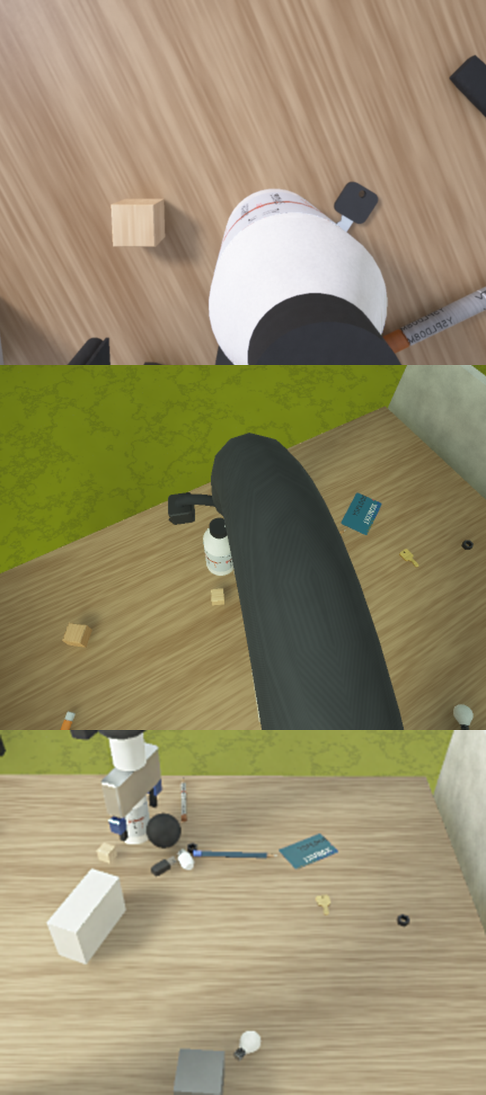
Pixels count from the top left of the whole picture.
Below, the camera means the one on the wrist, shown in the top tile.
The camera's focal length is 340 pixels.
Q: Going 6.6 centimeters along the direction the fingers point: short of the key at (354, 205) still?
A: no
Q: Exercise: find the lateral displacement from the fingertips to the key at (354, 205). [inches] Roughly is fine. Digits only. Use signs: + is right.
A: 3
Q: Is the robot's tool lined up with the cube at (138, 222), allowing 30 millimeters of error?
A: no
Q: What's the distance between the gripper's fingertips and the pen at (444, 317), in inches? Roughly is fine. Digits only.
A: 5
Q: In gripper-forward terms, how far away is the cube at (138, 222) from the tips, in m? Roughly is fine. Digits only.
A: 0.04
